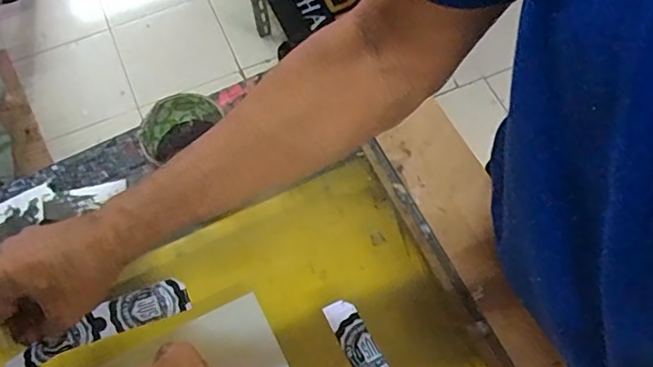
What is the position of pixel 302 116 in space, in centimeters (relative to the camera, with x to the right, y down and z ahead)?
(-1.6, -4.6, 38.8)

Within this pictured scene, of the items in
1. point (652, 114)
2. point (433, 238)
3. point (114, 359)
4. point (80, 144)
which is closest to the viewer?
point (652, 114)

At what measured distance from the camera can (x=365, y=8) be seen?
382 millimetres

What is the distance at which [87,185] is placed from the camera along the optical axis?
1.737ft

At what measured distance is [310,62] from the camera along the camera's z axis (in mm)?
394

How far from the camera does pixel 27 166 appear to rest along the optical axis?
134.7 cm

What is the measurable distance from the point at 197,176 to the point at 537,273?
0.24 m

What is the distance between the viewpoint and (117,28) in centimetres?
157.1

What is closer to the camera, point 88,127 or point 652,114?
point 652,114

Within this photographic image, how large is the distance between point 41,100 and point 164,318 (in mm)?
1192

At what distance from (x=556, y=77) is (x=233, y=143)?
211mm

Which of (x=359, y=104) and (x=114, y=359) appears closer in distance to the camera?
(x=359, y=104)

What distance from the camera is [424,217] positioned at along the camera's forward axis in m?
0.53

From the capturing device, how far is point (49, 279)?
38.7 centimetres

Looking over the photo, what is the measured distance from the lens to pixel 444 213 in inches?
20.68

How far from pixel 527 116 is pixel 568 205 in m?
0.06

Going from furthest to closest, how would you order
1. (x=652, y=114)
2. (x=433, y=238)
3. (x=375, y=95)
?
(x=433, y=238) → (x=375, y=95) → (x=652, y=114)

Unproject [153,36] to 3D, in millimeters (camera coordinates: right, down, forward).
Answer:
(-492, -416, 1582)

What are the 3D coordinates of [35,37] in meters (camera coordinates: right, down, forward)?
(-0.826, -0.414, 1.571)

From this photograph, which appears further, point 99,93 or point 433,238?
point 99,93

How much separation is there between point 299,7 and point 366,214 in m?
1.21

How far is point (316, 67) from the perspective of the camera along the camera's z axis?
39.2 centimetres

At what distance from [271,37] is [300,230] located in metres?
1.11
